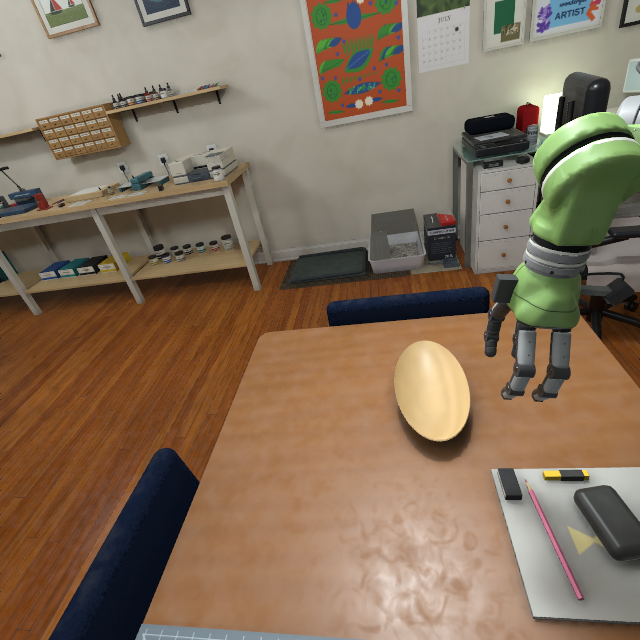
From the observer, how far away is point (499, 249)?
2.583 meters

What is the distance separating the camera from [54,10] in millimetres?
2657

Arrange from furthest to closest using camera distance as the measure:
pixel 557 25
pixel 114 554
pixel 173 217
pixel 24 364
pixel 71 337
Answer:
pixel 173 217
pixel 71 337
pixel 24 364
pixel 557 25
pixel 114 554

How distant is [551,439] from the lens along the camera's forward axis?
70.6 cm

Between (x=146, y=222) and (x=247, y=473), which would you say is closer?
(x=247, y=473)

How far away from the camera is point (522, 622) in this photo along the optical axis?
1.632 ft

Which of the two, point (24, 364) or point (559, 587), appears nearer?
point (559, 587)

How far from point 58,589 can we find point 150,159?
2936mm

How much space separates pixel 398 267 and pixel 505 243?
73.8 centimetres

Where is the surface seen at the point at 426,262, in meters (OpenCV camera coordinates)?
(0.824, -0.445, 2.979)

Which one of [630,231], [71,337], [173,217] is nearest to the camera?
[630,231]

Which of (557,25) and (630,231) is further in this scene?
(557,25)

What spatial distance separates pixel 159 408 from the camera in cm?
213.6

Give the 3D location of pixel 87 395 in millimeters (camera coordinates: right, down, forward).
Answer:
(-1425, 463, 2362)

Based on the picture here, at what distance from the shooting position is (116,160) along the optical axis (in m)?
3.207

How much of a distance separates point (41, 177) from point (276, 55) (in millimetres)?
2317

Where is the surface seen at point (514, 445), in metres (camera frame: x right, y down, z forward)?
(0.358, 0.231, 0.709)

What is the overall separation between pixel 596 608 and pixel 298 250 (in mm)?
3183

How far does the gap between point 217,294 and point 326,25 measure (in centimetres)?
205.5

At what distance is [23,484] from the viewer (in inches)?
73.07

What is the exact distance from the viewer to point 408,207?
10.346 ft

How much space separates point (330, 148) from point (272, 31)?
829 millimetres

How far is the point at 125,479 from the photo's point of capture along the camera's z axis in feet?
5.796
